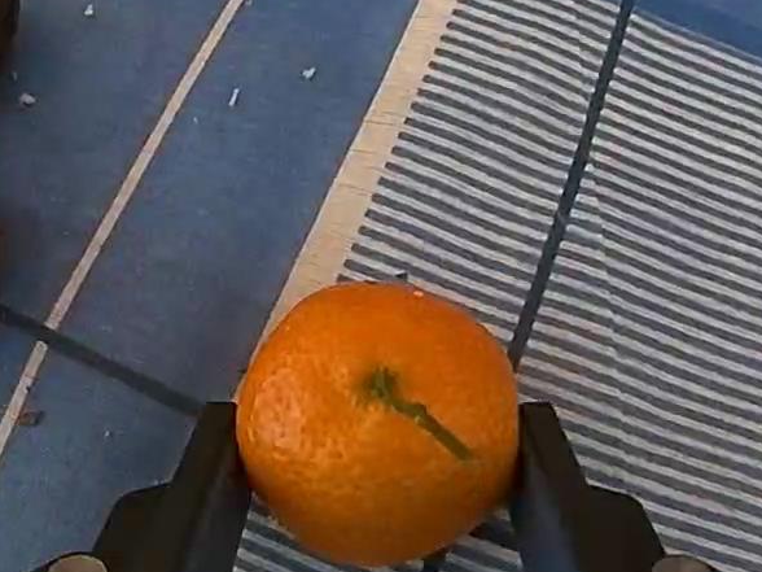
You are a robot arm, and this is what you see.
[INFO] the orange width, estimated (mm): 40
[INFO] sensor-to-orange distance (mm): 102
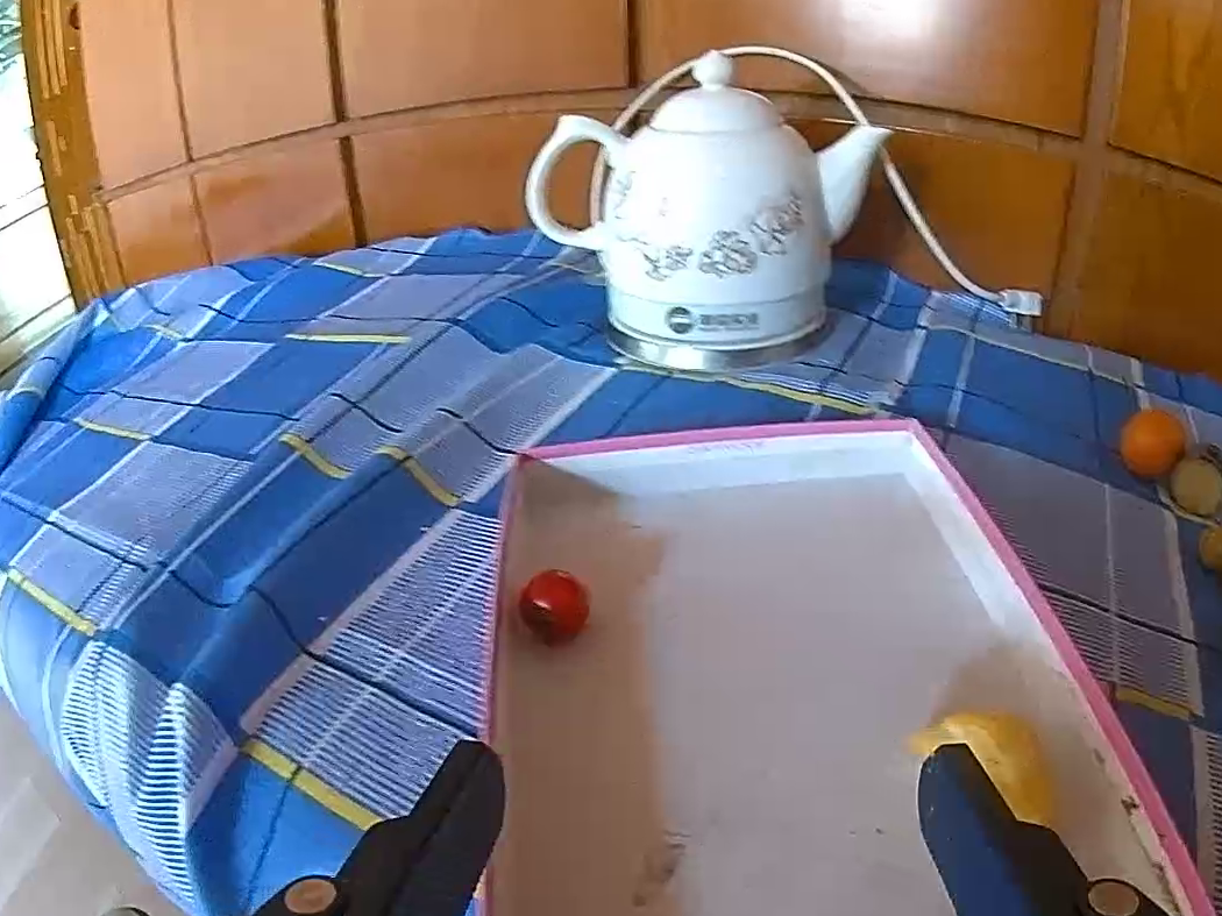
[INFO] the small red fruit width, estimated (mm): 27
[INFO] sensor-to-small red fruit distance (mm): 248
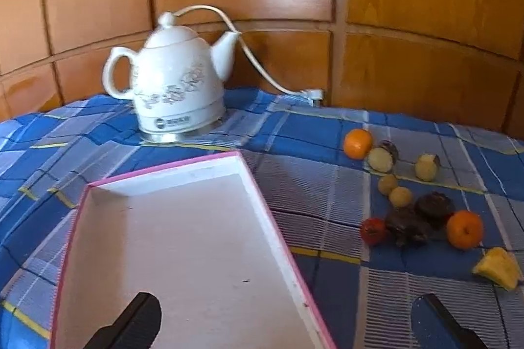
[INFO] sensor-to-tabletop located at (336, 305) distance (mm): 219
